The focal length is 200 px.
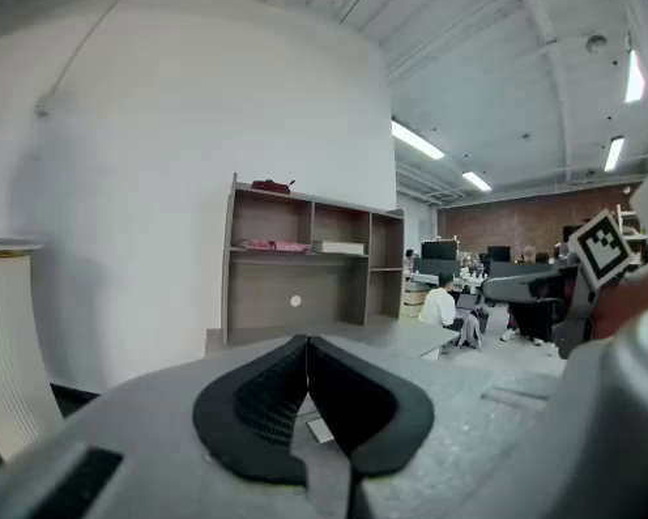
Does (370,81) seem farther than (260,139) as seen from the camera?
Yes

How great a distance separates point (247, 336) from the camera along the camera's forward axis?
715mm

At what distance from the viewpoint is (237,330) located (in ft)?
2.471

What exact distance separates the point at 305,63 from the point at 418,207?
14.882 ft

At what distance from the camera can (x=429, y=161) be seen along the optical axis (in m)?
3.337

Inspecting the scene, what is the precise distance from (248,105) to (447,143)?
3303 mm

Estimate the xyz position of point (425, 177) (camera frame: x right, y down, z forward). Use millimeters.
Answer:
(2209, -1733, 3821)

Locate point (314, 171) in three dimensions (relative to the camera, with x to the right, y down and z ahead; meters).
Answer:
(-0.043, -0.423, 0.895)

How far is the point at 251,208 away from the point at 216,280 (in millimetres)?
328

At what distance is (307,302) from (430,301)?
1.887 metres

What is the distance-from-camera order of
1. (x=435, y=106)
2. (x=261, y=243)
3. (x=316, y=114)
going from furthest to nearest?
(x=435, y=106) → (x=316, y=114) → (x=261, y=243)

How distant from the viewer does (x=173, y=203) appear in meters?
0.608

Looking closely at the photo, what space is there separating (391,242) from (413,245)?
382.5 cm

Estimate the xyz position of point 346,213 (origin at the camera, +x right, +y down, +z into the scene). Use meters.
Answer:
(0.117, -0.229, 0.970)

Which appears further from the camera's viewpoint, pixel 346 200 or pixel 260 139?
pixel 346 200

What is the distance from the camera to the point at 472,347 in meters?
2.458

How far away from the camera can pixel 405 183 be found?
401.7 centimetres

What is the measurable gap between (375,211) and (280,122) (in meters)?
0.631

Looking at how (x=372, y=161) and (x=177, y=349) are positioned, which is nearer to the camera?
(x=177, y=349)

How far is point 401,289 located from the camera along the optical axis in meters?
1.064

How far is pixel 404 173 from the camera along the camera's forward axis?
11.748 ft

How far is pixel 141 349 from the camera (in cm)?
57.5

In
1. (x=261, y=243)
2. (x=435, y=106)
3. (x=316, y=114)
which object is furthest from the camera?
(x=435, y=106)
